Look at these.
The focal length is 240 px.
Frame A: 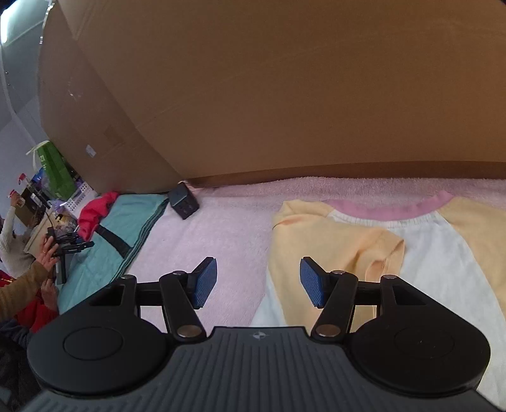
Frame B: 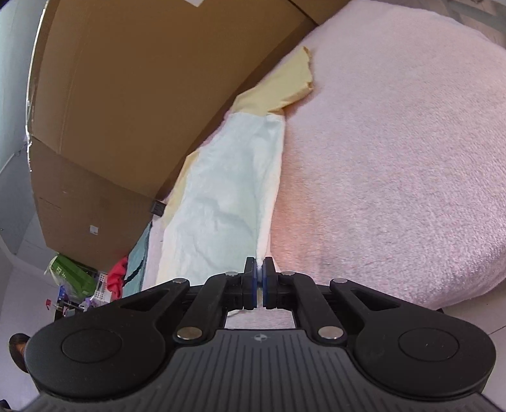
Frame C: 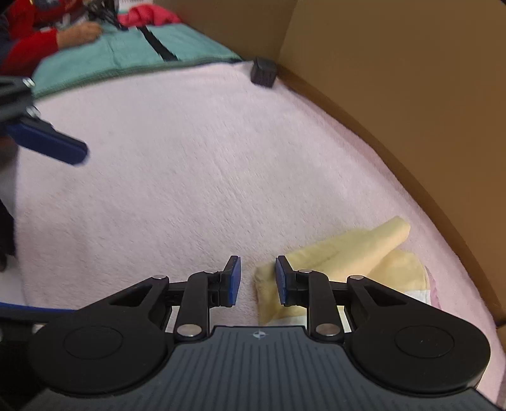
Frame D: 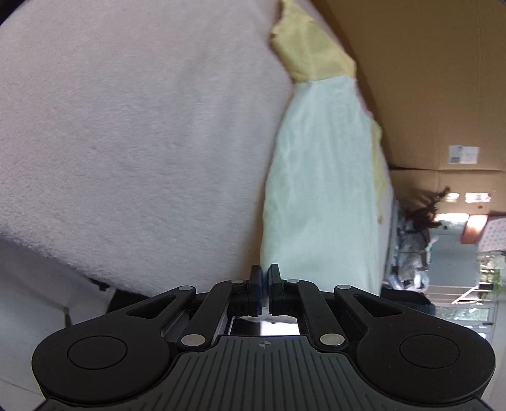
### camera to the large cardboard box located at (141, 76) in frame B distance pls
Estimated at 39.8 cm.

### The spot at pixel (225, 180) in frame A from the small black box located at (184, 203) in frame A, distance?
About 8.4 cm, straight-line.

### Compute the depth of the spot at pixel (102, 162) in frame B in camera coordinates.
It's about 58.5 cm away.

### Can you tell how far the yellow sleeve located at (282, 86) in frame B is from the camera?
The yellow sleeve located at (282, 86) in frame B sits about 30.4 cm away.

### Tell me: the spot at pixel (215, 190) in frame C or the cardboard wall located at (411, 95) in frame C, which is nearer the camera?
It looks like the spot at pixel (215, 190) in frame C is nearer.

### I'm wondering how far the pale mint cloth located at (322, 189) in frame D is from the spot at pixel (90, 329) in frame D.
approx 28.8 cm

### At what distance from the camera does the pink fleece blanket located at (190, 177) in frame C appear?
Approximately 21.8 cm.

